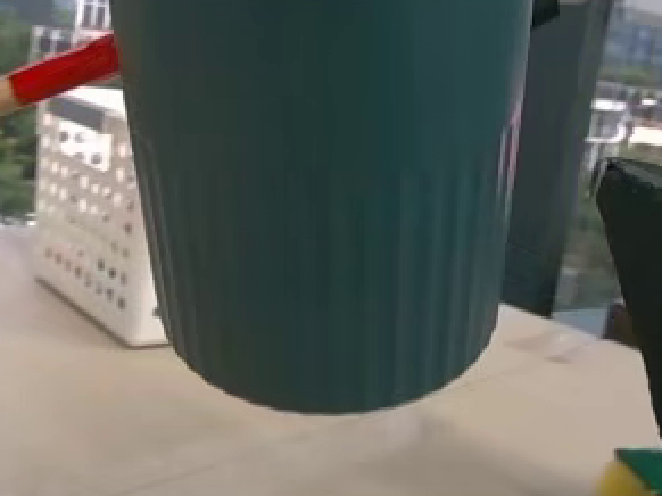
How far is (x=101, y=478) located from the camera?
1.255 feet

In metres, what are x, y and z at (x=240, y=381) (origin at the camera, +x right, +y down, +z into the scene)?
(-0.018, 0.026, 0.184)

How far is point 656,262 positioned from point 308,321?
3.26 inches

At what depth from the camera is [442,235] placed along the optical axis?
16.4cm

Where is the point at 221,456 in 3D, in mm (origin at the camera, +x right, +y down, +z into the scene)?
(-51, 96, 426)

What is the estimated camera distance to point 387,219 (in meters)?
0.16

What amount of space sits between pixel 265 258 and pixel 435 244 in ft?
0.10

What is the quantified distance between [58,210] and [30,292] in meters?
0.06

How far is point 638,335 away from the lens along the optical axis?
0.320 feet

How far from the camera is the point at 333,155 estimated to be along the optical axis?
0.492ft

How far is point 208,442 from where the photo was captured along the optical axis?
435 mm

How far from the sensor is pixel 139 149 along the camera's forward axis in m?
0.18

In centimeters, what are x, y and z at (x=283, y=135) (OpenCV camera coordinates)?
(-0.8, -1.9, 15.0)

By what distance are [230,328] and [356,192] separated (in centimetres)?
4.1

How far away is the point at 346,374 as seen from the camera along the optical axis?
0.17 m

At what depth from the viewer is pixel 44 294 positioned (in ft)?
1.94

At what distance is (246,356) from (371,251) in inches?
1.41

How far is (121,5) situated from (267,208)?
0.05m
